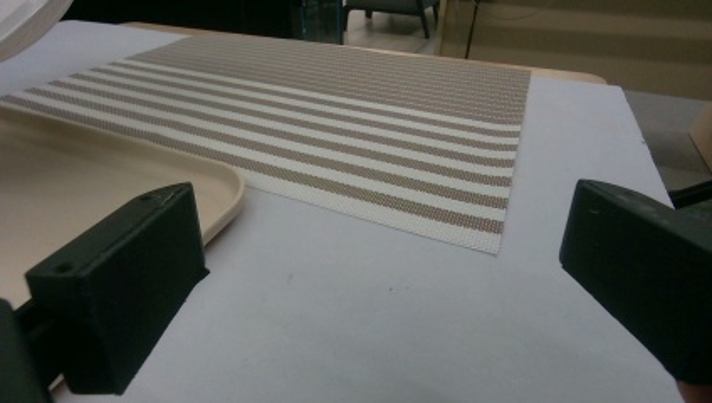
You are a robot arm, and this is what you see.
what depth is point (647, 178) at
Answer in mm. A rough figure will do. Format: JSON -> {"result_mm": 232}
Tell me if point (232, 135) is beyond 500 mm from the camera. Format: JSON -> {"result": false}
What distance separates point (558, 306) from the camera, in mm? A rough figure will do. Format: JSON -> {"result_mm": 156}
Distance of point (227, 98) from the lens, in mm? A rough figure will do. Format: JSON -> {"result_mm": 338}
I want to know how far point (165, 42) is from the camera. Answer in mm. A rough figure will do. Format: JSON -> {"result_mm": 490}
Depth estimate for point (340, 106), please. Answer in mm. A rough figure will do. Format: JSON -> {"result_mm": 324}
